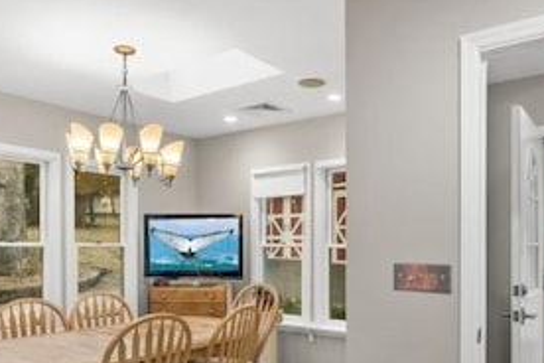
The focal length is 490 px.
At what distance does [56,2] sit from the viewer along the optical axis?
264 centimetres

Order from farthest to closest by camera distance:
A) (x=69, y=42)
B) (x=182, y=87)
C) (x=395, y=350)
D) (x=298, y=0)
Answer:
(x=182, y=87), (x=69, y=42), (x=298, y=0), (x=395, y=350)

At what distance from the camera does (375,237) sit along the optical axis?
2165 millimetres

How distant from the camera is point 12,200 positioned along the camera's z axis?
4.19 metres

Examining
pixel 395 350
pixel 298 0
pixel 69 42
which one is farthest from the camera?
pixel 69 42

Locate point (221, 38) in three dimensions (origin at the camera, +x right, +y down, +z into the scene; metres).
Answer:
(-0.29, -0.81, 3.04)

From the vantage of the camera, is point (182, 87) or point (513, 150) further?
point (182, 87)

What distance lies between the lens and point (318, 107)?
4.44 metres

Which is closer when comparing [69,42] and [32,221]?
[69,42]

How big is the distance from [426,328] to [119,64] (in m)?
2.63

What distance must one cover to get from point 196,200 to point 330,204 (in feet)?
5.48

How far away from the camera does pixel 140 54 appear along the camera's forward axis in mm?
3315

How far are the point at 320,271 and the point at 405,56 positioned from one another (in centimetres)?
280

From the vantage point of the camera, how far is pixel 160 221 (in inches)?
195

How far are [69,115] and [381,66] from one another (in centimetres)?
321

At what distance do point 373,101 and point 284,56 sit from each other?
45.0 inches

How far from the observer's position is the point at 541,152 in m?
3.34

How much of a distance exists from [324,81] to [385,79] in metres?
1.52

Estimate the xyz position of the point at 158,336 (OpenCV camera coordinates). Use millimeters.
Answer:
(-554, 773, 2339)

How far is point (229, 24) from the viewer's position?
2852mm

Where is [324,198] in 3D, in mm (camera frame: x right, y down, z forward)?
(509, 192, 4672)

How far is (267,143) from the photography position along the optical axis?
16.6ft

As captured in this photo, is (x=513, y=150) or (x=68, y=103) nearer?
(x=513, y=150)
